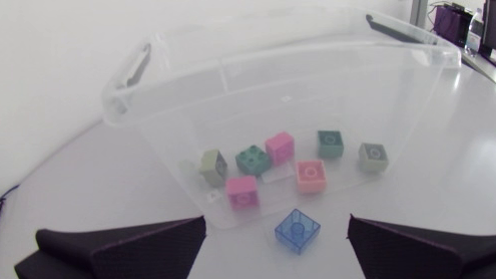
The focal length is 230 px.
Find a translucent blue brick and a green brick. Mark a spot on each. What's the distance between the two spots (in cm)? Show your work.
Translucent blue brick: pixel (298, 230), depth ≈ 20.5 cm
Green brick: pixel (253, 161), depth ≈ 16.7 cm
Difference in the image plane ≈ 7.4 cm
Depth difference = 20.5 − 16.7 = 3.8 cm
Distance = √(difference in the image plane² + depth difference²) = √(7.4² + 3.8²) = 8.3 cm
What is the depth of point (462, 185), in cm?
25.0
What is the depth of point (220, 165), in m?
0.159
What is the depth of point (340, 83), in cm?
13.4
